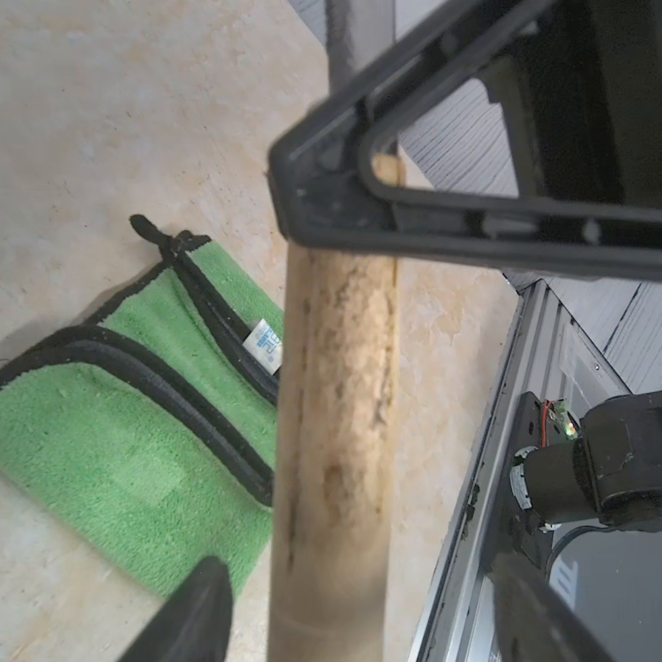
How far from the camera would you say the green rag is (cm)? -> About 19.9 cm from the camera.
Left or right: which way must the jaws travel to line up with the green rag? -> Left!
